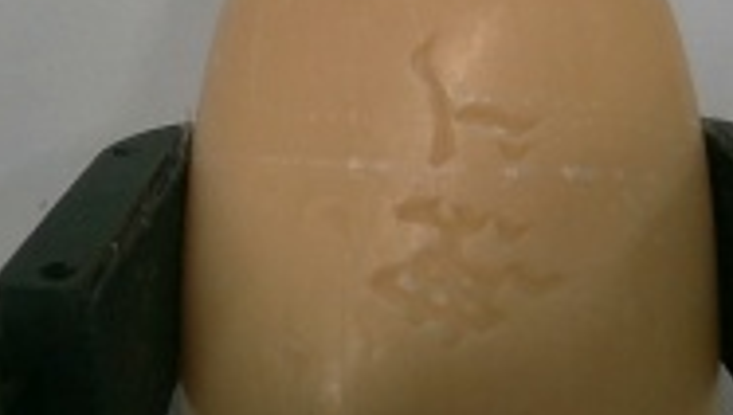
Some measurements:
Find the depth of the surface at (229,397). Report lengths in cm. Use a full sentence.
The camera sees the surface at (229,397) at a depth of 7.8 cm.
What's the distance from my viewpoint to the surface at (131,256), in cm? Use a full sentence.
Along the camera's viewing axis, the surface at (131,256) is 7.3 cm out.
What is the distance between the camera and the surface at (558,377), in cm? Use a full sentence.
Looking through the camera, the surface at (558,377) is about 7.4 cm away.
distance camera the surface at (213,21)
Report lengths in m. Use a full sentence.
The distance from the camera to the surface at (213,21) is 0.116 m.
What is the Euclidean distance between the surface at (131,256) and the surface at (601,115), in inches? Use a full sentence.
In the real scene, the surface at (131,256) and the surface at (601,115) are separated by 1.7 in, point to point.
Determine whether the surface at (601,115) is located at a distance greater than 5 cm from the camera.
Yes
